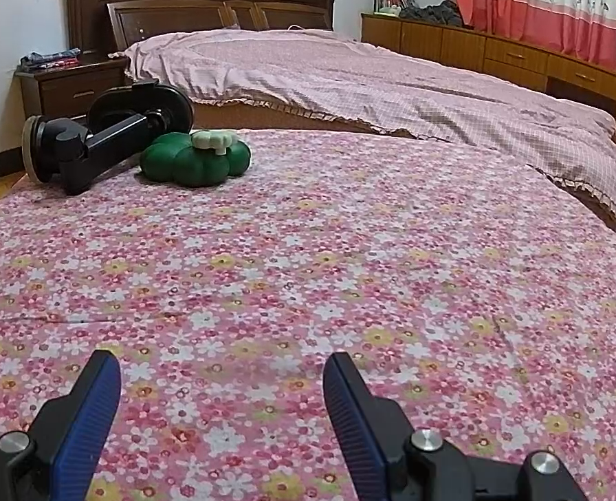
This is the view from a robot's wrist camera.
Checking: how far is the spot at (115, 76) from my camera right now? Round it.
Answer:
It's 161 cm away.
camera to the spot at (357, 116) longer than camera to the spot at (346, 18)? (Y/N)
Answer:
N
At what distance from the camera does the spot at (464, 257) appear? Round it.
Answer:
Depth: 27 cm.
